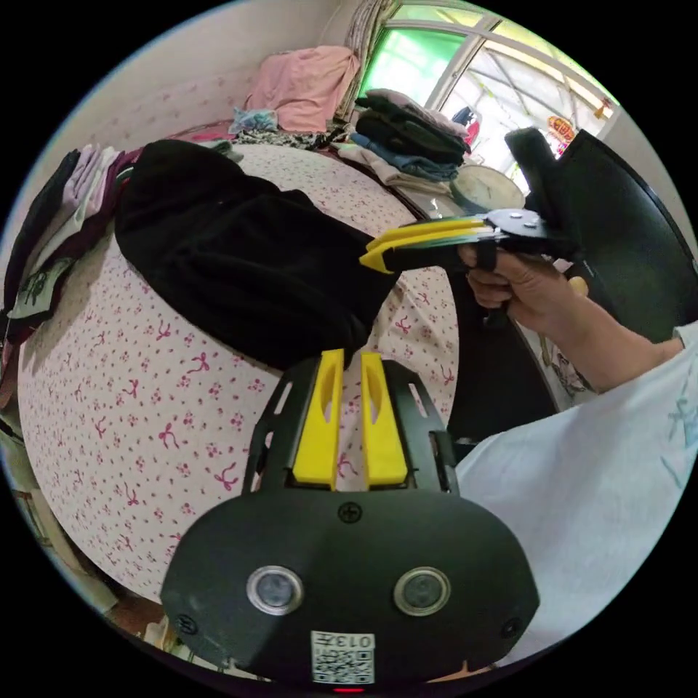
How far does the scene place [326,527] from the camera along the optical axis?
42 millimetres

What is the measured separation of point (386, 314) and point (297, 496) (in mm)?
235

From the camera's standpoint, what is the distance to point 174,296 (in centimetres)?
16.8

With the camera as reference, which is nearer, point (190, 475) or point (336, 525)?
point (336, 525)

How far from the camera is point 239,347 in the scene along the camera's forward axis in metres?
0.180

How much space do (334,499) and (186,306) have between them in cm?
22.9

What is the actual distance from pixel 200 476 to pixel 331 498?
0.547 feet

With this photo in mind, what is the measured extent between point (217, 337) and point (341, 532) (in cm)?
20.0

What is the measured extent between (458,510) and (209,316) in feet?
0.773

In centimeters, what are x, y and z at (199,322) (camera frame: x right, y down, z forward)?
(-15.6, -3.2, 17.3)

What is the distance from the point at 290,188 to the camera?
1.103 ft

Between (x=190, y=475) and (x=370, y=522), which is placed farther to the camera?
(x=190, y=475)

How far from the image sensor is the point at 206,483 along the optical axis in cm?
13.0

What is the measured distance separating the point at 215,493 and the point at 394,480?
0.170 metres

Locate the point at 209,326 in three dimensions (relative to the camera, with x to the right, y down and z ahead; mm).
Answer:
(-143, -27, 175)

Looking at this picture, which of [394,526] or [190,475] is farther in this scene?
[190,475]

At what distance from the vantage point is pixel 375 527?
42mm

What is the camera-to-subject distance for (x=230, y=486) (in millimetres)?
136

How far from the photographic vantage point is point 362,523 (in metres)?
0.043

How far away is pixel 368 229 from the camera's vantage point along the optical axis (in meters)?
0.336

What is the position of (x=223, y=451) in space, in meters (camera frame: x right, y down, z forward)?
(-0.114, 0.087, 0.147)
